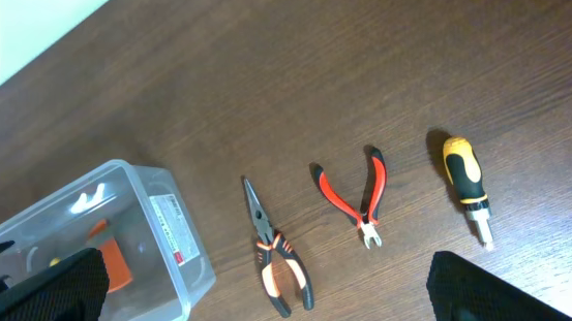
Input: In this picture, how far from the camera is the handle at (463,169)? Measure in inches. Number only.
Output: 13.0
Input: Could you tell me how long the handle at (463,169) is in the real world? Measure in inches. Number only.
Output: 2.9
